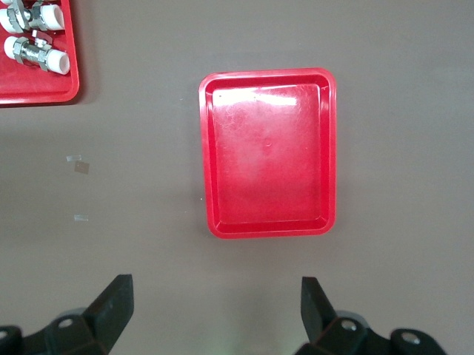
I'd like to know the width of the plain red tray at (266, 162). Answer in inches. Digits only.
10.5

